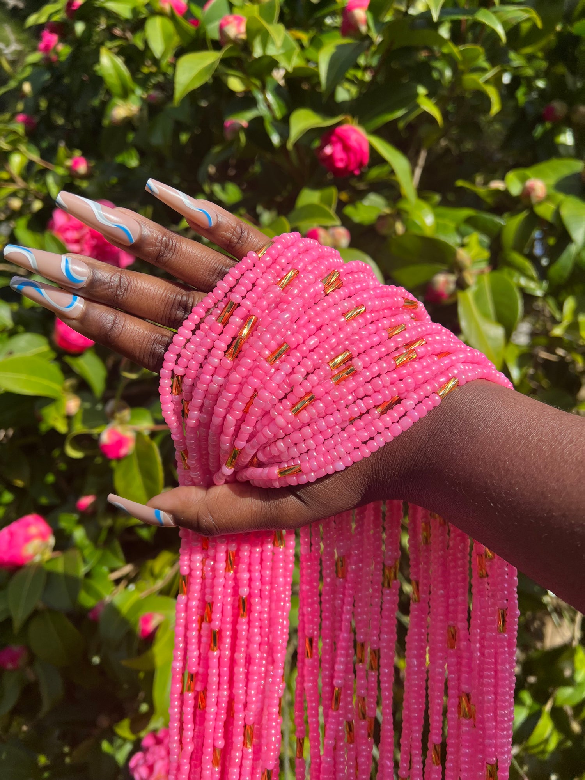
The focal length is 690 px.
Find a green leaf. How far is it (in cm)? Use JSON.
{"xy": [479, 327], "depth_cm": 44.0}
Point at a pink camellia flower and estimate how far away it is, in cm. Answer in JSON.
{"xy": [86, 238], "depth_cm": 46.1}
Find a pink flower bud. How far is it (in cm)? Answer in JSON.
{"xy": [344, 150], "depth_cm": 42.4}
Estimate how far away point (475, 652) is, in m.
0.33
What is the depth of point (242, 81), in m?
0.45
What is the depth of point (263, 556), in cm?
33.7
